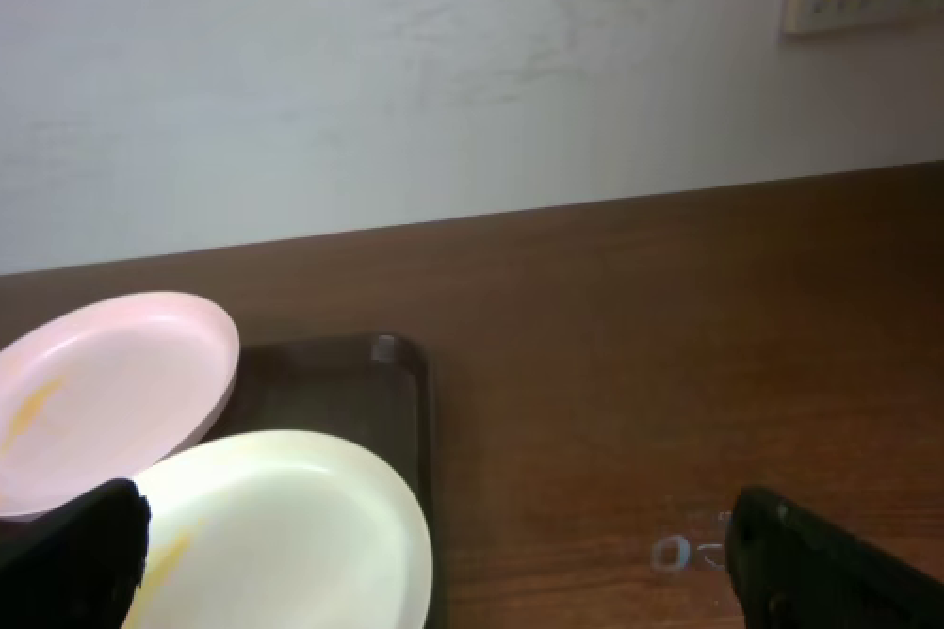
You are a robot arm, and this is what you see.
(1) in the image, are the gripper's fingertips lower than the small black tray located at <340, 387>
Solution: Yes.
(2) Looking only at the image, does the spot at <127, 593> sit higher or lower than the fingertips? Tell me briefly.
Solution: The spot at <127, 593> is lower in the image.
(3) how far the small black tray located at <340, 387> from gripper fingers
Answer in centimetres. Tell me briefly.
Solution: Around 31.5 centimetres, I'd say.
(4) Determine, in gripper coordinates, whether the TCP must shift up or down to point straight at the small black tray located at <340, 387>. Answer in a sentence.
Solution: The gripper should go down.
